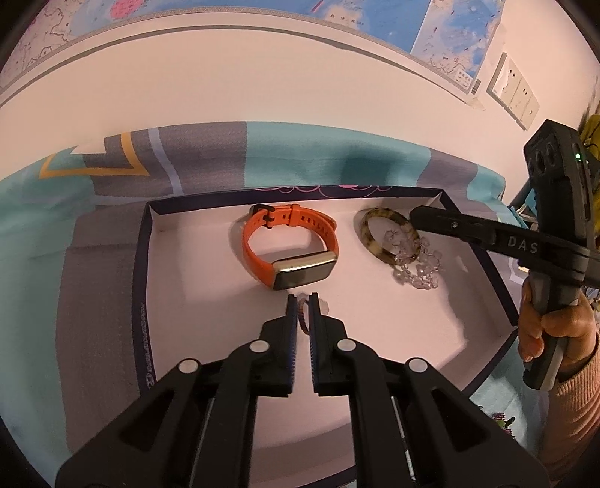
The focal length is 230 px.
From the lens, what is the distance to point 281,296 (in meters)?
0.145

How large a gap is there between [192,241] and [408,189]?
20.3 cm

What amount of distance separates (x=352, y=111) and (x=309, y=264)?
0.605 ft

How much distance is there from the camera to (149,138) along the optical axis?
158mm

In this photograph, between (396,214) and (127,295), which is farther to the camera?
(396,214)

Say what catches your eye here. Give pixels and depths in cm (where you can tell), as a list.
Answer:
- tortoiseshell bangle [390,234]
- clear bead bracelet [418,270]
- shallow white tray [210,300]: 13.2 cm
- orange smart band [290,246]

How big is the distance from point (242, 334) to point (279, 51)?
22.2 cm

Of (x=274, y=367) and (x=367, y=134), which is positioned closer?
(x=274, y=367)

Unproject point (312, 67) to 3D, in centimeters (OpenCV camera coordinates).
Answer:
(1.0, -16.3, 17.0)

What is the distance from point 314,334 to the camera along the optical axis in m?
0.087

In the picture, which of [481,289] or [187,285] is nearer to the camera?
[187,285]

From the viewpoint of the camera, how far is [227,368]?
0.066 m

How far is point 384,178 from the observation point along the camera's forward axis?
0.280 meters

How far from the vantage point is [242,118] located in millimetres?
193

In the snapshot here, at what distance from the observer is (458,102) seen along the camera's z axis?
0.229 metres

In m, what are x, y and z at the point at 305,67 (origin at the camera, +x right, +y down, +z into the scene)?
(0.004, -0.161, 0.168)

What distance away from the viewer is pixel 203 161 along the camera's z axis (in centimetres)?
19.3

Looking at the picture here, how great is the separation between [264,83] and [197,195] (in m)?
0.122
